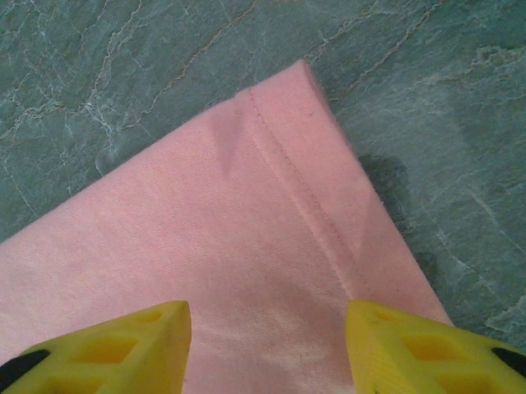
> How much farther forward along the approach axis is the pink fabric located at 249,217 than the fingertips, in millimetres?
Roughly 23 millimetres.
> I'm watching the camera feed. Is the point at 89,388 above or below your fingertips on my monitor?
Below.
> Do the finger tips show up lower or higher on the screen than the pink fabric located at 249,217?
Lower.
